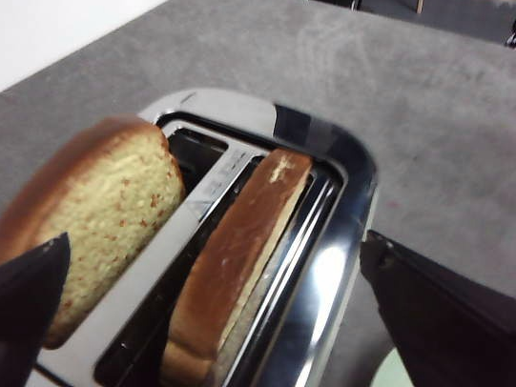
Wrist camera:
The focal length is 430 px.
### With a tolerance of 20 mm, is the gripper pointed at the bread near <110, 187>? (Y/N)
N.

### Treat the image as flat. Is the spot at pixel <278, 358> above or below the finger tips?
Below.

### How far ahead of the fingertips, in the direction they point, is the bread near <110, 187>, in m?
0.068

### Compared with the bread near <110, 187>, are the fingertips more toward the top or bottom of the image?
Bottom.

